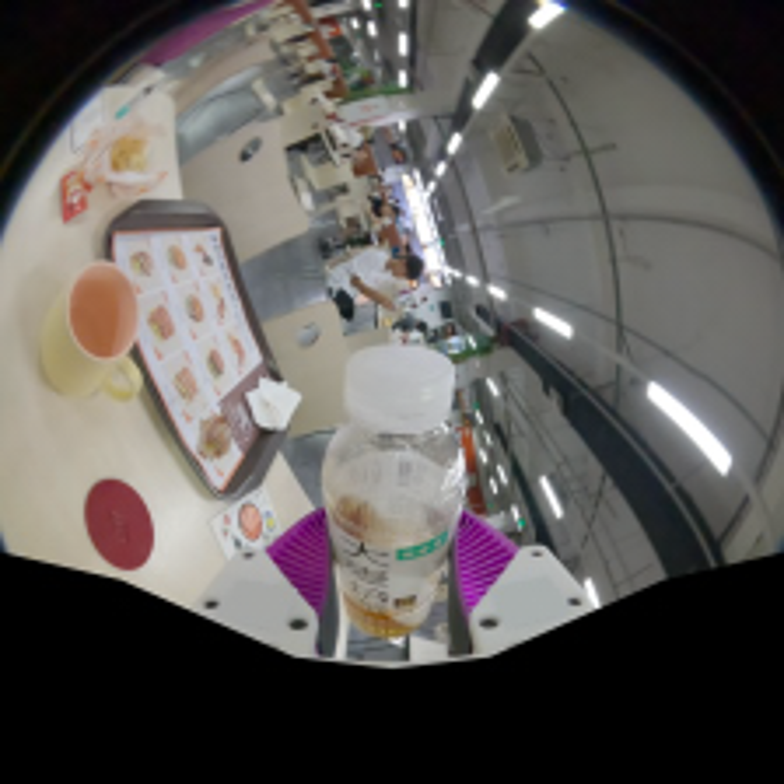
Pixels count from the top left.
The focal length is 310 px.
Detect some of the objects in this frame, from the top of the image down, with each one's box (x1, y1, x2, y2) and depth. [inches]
1. brown serving tray: [105, 200, 287, 500], 12.8 in
2. white crumpled napkin: [245, 378, 301, 430], 19.5 in

